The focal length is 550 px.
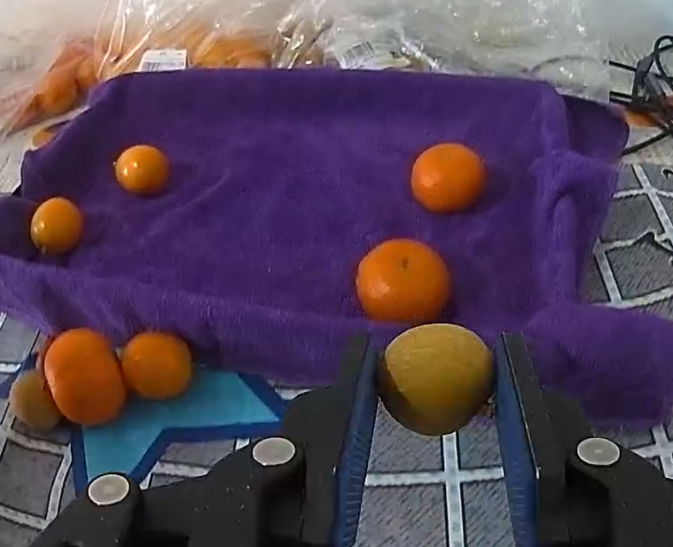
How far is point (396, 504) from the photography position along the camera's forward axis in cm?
19.3

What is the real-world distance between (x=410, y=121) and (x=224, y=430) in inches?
8.90

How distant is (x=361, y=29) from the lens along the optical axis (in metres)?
0.377

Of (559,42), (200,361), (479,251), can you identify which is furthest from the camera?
(559,42)

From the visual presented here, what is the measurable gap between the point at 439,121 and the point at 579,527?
30.8 centimetres

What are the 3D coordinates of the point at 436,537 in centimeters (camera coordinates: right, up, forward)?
(3.2, -9.7, 18.1)

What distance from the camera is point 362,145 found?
0.344 meters

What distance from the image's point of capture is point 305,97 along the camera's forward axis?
1.195 feet

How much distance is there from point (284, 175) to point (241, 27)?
182 mm

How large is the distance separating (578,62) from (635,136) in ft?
0.273

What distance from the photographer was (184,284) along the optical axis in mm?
279

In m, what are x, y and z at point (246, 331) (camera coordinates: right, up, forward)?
(-0.037, -0.024, 0.223)

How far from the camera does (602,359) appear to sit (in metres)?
0.183

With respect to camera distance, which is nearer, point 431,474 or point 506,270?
point 431,474

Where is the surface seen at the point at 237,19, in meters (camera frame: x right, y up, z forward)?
(-0.092, 0.213, 0.429)

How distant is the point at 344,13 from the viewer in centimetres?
39.5

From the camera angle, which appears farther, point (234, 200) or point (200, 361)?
point (234, 200)

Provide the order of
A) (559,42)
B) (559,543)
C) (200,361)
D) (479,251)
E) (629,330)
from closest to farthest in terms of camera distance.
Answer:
(559,543), (629,330), (200,361), (479,251), (559,42)

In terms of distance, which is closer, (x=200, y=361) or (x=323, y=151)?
(x=200, y=361)

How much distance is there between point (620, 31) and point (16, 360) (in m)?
0.560

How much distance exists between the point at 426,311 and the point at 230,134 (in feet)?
0.708

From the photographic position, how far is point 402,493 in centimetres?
19.6

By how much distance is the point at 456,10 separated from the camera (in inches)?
15.28
